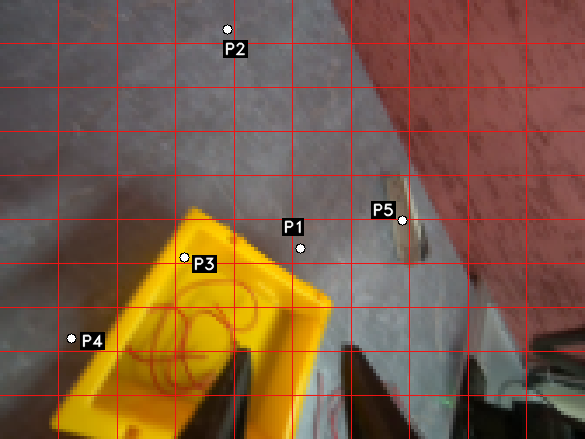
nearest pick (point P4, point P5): point P4
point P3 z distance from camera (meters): 0.229
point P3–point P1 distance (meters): 0.139
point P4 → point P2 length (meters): 0.348
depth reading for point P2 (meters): 0.319
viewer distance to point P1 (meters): 0.314
